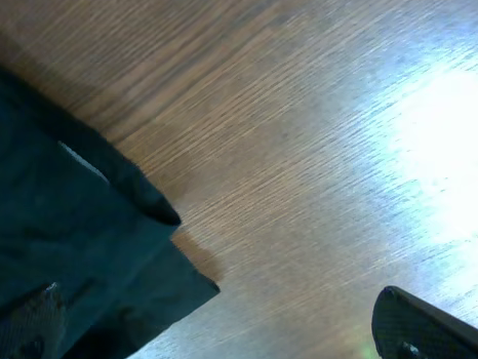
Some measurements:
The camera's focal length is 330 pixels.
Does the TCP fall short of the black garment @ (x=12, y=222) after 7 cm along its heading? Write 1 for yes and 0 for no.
1

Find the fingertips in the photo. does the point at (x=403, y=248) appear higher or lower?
Higher

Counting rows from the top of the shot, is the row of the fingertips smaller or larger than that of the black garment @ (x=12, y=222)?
Larger

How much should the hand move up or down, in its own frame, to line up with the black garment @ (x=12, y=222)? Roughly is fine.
Down 5 cm

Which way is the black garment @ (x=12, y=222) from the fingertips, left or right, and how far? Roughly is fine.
Left 14 cm

